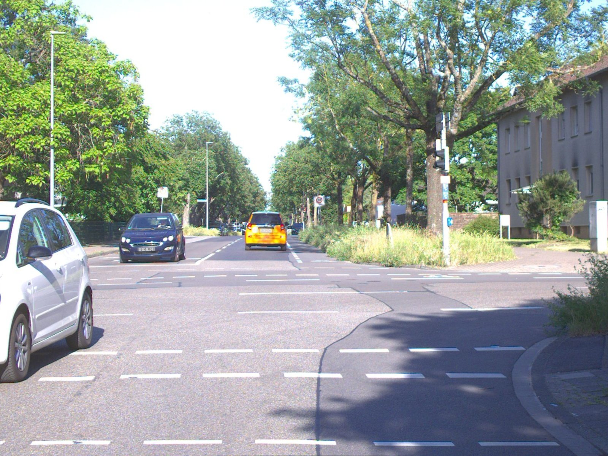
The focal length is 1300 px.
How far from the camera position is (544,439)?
8625 mm

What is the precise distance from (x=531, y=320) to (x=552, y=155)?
4831cm

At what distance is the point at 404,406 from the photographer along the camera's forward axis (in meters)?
10.00

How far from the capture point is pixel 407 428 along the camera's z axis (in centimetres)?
895

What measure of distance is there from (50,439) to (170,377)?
9.94 ft

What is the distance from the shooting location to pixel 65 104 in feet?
170

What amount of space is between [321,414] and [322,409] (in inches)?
7.4

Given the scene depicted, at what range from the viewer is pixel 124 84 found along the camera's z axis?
51.9 metres

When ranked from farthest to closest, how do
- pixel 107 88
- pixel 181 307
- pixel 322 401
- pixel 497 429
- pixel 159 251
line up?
pixel 107 88, pixel 159 251, pixel 181 307, pixel 322 401, pixel 497 429

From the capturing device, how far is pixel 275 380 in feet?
36.6

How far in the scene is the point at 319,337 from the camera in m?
15.0

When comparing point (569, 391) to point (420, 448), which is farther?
point (569, 391)

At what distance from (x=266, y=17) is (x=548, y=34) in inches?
327

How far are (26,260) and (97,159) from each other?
42.0 m

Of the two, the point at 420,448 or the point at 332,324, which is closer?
the point at 420,448

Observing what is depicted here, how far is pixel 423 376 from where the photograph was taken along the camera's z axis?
11504mm

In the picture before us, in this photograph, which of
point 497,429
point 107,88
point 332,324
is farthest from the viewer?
point 107,88

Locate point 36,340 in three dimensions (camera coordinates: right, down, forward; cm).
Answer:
(-233, 97, 1132)

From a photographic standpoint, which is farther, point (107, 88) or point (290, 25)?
point (107, 88)

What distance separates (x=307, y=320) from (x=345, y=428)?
326 inches

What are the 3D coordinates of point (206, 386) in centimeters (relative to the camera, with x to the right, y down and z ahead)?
(-82, 132, 1095)

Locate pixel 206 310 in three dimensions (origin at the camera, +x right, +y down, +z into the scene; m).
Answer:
(-1.43, 1.21, 19.14)

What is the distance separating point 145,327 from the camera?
16389 mm
